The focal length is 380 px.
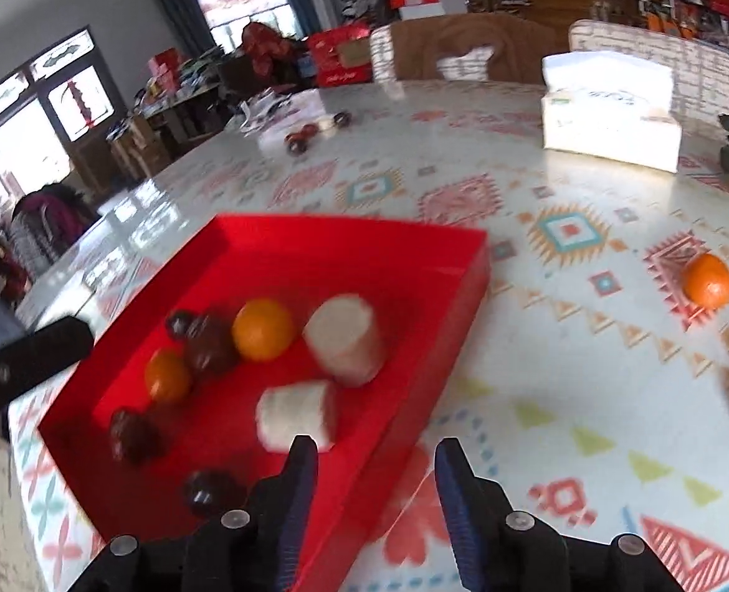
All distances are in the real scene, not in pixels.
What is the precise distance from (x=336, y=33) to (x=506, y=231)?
2802 millimetres

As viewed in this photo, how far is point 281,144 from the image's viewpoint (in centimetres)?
54.4

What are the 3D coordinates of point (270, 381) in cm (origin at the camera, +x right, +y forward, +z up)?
(-5.2, 20.3, -4.6)

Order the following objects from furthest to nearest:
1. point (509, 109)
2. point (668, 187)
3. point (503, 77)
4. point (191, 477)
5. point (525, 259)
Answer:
point (503, 77)
point (509, 109)
point (668, 187)
point (525, 259)
point (191, 477)

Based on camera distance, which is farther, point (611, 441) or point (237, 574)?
point (611, 441)

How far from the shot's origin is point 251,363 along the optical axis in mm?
216

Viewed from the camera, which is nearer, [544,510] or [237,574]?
[237,574]

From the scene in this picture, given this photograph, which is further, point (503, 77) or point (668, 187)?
point (503, 77)

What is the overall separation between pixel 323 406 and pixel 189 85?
13.427ft

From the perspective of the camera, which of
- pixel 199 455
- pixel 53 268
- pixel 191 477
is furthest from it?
pixel 53 268

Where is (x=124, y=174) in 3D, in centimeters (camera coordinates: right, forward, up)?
(-313.4, 417.3, 171.1)

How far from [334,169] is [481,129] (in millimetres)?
177

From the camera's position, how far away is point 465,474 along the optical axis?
91 millimetres

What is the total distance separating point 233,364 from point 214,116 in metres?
3.993

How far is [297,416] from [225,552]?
0.092 m

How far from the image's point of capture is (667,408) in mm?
132

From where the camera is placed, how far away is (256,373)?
0.687ft

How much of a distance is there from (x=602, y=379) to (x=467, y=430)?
0.072 m

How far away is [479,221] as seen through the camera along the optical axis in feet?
0.879

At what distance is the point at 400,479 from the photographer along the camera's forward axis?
148 millimetres

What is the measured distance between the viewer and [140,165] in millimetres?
3887

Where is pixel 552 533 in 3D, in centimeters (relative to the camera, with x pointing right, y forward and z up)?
(4.1, 6.4, -5.0)

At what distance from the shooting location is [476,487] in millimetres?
84
